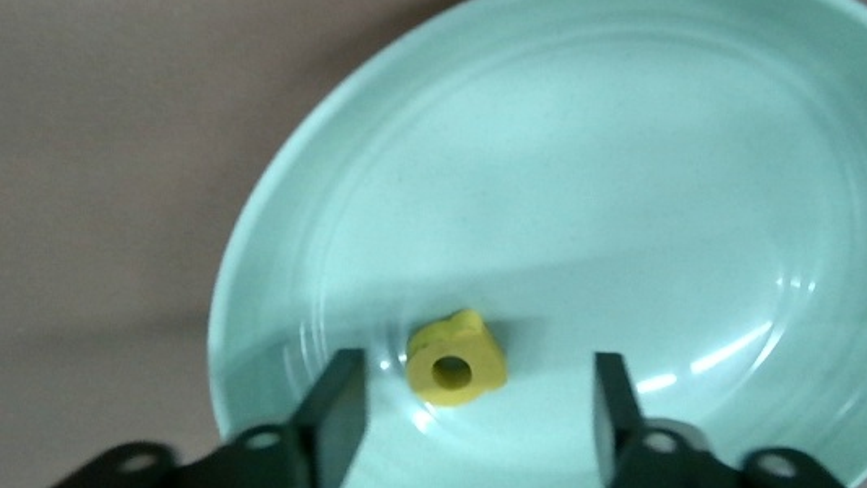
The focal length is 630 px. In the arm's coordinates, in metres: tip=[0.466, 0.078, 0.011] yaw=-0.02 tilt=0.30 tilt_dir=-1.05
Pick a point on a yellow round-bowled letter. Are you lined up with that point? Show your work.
Yellow round-bowled letter: at (456, 358)
Spot straight below the gripper: (480, 368)
Offset right in the image ≈ -0.006 m
Offset up in the image ≈ 0.000 m
Image right, in the arm's axes = (cos(yaw), sin(yaw)) = (cos(-0.02), sin(-0.02)) = (1.000, -0.020)
Image up, in the arm's axes = (-sin(yaw), cos(yaw)) = (0.020, 1.000)
Move = offset right × image right + offset up × image up = -0.006 × (1.000, -0.020) + 0.000 × (0.020, 1.000) = (-0.006, 0.000) m
New position = tip + move = (0.466, 0.078) + (-0.006, 0.000) = (0.460, 0.078) m
Distance to move = √((-0.006)² + 0.000²) = 0.006 m
Lined up (within 0.02 m)? 0.006 < 0.02, so yes
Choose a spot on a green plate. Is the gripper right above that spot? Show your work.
Green plate: at (732, 169)
Spot straight below the gripper: (480, 368)
Offset right in the image ≈ 0.068 m
Offset up in the image ≈ 0.051 m
Image right, in the arm's axes = (cos(yaw), sin(yaw)) = (cos(-0.02), sin(-0.02)) = (1.000, -0.020)
Image up, in the arm's axes = (-sin(yaw), cos(yaw)) = (0.020, 1.000)
Move = offset right × image right + offset up × image up = 0.068 × (1.000, -0.020) + 0.051 × (0.020, 1.000) = (0.069, 0.050) m
New position = tip + move = (0.466, 0.078) + (0.069, 0.050) = (0.535, 0.128) m
Distance to move = √(0.069² + 0.050²) = 0.085 m
Lined up (within 0.02 m)? 0.085 ≥ 0.02, so no
